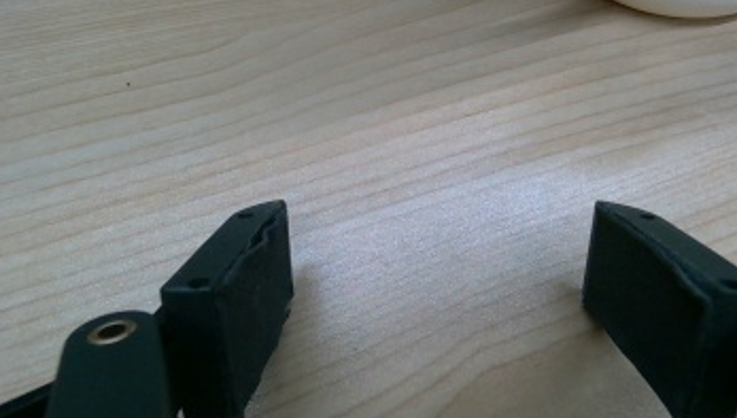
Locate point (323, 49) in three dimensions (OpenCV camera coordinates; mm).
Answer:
(-14, -50, 146)

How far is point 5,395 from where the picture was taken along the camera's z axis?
0.100m

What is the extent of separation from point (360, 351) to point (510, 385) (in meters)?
0.033

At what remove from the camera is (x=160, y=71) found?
14.5 centimetres

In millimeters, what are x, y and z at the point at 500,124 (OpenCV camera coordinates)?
(37, -24, 128)

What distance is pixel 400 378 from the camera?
0.097 metres

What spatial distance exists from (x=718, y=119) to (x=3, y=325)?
0.625 ft

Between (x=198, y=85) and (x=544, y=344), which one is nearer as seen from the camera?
(x=544, y=344)

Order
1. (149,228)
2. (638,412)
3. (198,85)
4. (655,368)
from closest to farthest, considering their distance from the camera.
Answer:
(655,368), (638,412), (149,228), (198,85)

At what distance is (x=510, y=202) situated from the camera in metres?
0.116

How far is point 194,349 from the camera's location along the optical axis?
6.6 centimetres

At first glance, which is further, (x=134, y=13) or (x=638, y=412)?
(x=134, y=13)

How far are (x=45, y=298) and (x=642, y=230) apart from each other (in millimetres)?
126

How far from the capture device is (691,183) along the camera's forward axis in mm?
116

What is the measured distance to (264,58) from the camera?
145 mm

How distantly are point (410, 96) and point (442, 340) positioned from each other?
71 millimetres

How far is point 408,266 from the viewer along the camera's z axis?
0.358 ft

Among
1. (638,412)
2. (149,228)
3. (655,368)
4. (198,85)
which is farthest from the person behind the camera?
(198,85)

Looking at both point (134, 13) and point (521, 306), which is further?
point (134, 13)

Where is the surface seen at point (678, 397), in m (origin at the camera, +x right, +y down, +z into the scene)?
(0.044, 0.027, 0.063)

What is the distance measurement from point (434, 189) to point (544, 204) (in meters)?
0.028

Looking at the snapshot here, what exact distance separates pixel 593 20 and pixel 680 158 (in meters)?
0.057

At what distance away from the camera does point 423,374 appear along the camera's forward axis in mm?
97
